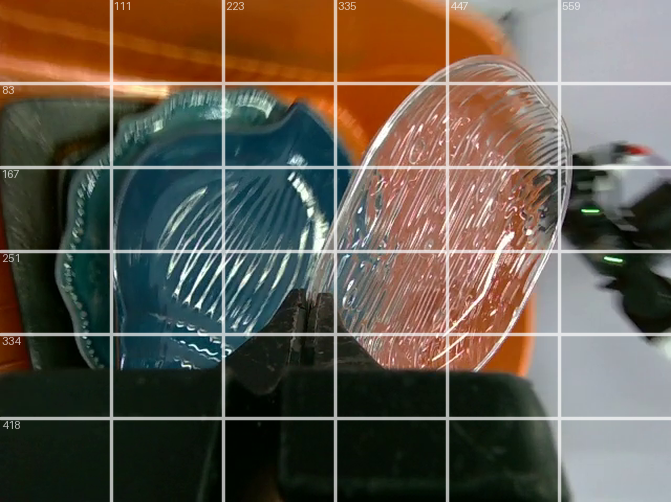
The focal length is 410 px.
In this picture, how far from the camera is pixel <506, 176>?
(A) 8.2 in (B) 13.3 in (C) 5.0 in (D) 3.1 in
A

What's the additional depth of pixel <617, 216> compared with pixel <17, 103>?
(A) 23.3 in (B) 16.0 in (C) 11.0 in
C

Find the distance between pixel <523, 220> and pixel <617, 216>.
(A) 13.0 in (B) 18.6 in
A

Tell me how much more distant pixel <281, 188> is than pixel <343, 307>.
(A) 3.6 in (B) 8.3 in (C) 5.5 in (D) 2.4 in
A

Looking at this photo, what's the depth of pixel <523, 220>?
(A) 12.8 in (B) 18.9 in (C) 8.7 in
C

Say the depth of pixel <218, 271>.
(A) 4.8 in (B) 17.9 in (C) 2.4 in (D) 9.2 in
D

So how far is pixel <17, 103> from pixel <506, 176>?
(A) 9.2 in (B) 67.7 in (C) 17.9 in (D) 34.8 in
A

